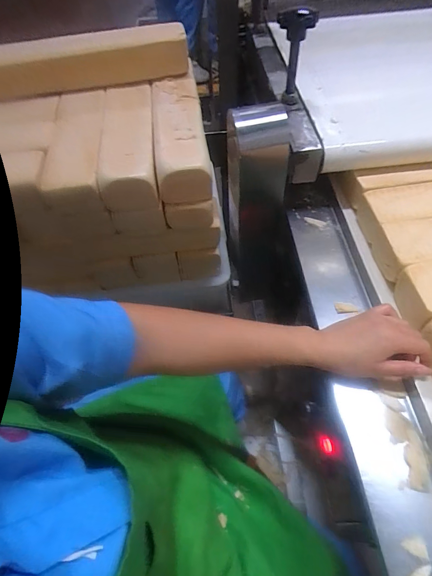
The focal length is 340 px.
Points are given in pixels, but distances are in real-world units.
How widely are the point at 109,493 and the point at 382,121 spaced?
1197 millimetres

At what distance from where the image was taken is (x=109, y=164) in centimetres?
47.8

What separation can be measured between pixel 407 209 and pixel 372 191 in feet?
0.200

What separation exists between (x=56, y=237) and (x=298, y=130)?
0.429m

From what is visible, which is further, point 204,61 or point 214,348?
point 204,61

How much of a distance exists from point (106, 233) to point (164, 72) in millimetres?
305

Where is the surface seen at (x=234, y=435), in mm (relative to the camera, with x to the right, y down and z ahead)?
(36, 282, 646)

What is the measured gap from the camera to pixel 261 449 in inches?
45.24

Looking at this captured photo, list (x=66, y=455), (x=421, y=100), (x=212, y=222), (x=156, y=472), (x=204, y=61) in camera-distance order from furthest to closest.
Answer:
(x=204, y=61) > (x=421, y=100) > (x=212, y=222) > (x=156, y=472) > (x=66, y=455)

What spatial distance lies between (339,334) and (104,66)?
586 millimetres

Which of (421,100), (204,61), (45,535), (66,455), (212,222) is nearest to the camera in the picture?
(45,535)

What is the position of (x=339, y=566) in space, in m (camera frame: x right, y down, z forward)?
(0.180, 0.406, 0.494)

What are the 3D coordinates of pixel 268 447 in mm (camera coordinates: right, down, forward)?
(176, 540, 1147)

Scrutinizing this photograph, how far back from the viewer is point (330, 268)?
0.508 meters

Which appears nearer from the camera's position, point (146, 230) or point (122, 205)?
point (122, 205)

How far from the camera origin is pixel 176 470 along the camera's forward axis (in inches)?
19.58

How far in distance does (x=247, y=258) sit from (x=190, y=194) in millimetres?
446

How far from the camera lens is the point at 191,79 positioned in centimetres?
59.6

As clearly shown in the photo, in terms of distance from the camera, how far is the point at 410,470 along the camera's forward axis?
0.352m

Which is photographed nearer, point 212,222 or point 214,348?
point 214,348

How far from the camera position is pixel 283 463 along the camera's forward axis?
0.976 metres

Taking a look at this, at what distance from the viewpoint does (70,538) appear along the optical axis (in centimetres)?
25.0

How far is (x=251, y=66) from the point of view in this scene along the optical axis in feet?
2.709
